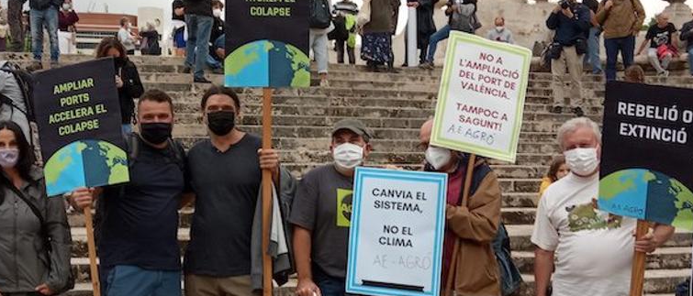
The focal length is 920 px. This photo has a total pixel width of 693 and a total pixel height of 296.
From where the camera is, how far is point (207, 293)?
4845 millimetres

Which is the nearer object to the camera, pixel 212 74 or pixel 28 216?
pixel 28 216

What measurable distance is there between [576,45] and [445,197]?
11199 millimetres

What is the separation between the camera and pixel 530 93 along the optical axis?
48.8 feet

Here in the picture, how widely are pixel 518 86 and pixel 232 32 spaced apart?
5.12 ft

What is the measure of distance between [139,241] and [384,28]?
1092cm

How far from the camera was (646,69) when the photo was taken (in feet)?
65.4

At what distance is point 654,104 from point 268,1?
2017 millimetres

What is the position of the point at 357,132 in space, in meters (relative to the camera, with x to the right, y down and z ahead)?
(0.06, -0.08, 4.99)

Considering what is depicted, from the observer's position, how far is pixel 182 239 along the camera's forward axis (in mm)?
7593

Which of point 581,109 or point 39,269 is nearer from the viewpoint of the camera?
point 39,269

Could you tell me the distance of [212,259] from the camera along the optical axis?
478 cm

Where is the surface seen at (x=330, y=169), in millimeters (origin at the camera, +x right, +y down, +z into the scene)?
(-87, 121, 5027)

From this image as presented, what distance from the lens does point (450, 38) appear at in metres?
5.09

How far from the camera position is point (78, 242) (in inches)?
292

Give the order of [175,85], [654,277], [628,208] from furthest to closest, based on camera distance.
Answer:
[175,85] > [654,277] > [628,208]

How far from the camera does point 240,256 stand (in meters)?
4.80

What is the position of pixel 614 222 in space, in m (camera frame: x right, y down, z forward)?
(1.33, 0.37, 4.73)

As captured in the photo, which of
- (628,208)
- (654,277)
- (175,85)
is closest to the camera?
(628,208)

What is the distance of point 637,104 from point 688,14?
58.5 feet

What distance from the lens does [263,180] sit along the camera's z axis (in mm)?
4732

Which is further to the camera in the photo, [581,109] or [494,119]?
[581,109]

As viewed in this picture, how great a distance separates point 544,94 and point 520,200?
5.56m
